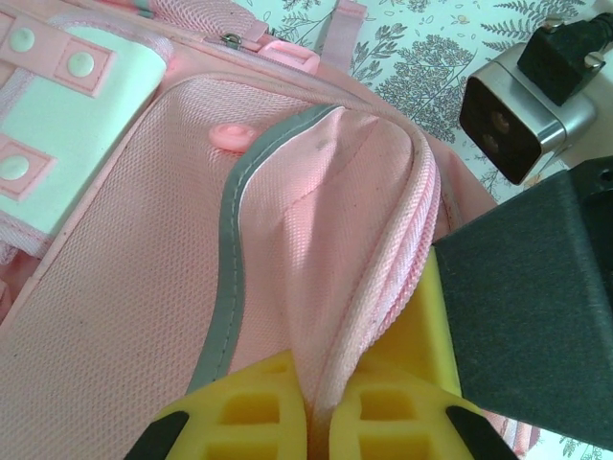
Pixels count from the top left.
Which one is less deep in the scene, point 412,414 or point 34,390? point 412,414
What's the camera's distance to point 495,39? 34.6 cm
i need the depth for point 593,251 8.1 cm
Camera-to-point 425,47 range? 33.5 cm
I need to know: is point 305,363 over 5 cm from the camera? yes
